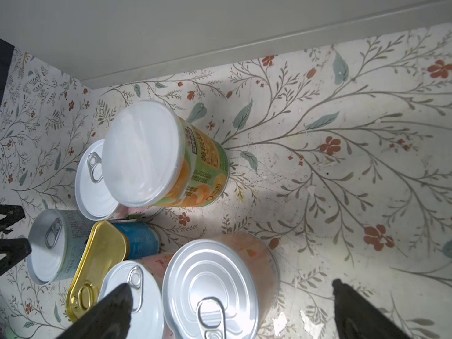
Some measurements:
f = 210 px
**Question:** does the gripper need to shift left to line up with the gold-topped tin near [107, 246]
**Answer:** yes

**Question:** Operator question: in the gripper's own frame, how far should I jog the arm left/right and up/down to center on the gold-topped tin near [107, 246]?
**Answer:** left by 12.3 cm, down by 6.0 cm

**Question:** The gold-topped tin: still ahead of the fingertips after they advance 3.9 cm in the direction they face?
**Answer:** yes

